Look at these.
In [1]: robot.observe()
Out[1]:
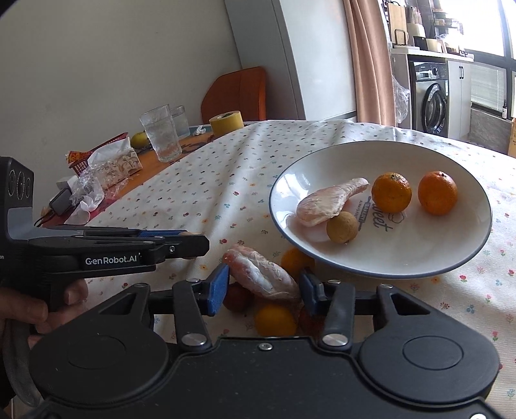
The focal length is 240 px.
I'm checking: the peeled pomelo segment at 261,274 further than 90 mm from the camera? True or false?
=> true
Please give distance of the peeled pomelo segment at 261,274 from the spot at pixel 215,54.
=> roughly 1419 mm
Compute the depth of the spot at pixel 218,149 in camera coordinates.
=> roughly 468 mm
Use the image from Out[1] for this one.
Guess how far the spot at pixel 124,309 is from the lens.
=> roughly 72 mm
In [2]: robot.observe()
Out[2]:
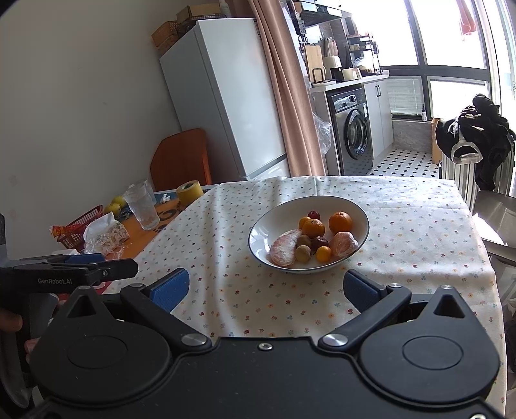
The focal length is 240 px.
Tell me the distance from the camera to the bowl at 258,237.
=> roughly 435 mm
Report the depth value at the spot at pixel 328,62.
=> roughly 1864 mm
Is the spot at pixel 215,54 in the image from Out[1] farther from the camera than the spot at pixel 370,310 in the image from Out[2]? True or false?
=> true
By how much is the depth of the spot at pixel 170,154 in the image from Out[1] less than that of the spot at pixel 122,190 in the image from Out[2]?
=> 767 mm
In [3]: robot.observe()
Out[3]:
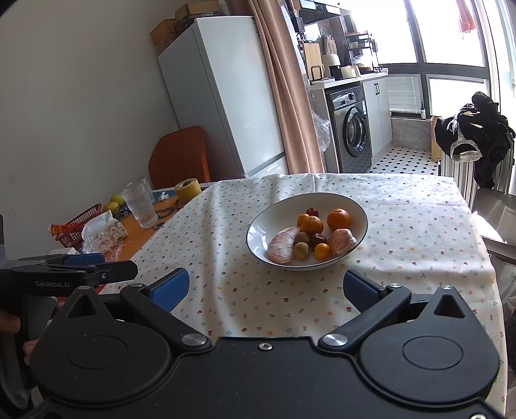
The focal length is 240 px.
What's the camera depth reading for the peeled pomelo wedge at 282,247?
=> roughly 388 mm
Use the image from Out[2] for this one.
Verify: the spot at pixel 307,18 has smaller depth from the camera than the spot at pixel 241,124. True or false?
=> false
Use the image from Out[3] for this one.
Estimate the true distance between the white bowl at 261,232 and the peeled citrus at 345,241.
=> roughly 169 mm
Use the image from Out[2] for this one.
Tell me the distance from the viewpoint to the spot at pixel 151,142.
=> roughly 1358 mm
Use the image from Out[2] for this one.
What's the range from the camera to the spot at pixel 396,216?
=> roughly 417 mm
